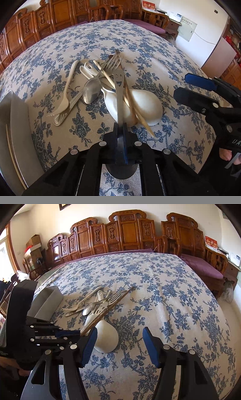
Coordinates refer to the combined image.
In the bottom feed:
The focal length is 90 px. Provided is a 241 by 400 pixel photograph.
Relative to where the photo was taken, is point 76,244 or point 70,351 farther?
point 76,244

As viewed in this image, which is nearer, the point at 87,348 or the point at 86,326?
the point at 87,348

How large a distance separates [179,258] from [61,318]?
71.8 cm

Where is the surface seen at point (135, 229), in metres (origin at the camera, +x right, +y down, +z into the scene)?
(0.203, -1.016, 0.917)

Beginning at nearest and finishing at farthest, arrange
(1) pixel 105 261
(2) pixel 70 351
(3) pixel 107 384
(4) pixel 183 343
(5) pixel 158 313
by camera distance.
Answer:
(2) pixel 70 351
(3) pixel 107 384
(4) pixel 183 343
(5) pixel 158 313
(1) pixel 105 261

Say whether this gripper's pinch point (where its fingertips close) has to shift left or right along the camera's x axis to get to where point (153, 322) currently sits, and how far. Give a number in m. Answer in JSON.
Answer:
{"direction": "right", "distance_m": 0.070}

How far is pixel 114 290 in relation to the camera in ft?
0.936

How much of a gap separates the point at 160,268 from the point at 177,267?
0.342 ft

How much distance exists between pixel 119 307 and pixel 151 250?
1.055m

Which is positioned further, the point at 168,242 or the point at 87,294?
the point at 168,242

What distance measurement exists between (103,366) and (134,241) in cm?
132.9

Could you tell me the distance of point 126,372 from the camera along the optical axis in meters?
0.125

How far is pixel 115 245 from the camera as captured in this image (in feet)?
3.624

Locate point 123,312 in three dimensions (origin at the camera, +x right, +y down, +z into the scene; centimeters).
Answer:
(0.8, 1.5, 22.1)

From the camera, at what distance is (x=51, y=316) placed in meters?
0.244

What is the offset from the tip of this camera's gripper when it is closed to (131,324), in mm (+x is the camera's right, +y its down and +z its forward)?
(24, 4, 64)

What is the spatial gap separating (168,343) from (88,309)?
0.662ft

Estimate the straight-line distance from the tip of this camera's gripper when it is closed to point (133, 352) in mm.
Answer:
57

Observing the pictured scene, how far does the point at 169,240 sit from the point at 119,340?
90.0 cm

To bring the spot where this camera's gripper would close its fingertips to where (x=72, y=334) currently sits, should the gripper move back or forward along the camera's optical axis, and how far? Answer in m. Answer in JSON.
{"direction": "forward", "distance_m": 0.024}

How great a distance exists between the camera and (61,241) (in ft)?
3.759

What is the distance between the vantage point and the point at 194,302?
0.204 metres

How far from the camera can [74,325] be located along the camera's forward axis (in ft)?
0.693

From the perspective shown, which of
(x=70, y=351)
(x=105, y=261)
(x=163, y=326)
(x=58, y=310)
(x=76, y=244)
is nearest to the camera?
(x=70, y=351)

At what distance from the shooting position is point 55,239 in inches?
43.95

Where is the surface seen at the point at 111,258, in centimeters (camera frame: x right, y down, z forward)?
(-5.7, -30.6, 54.5)

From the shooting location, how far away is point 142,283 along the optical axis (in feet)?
0.955
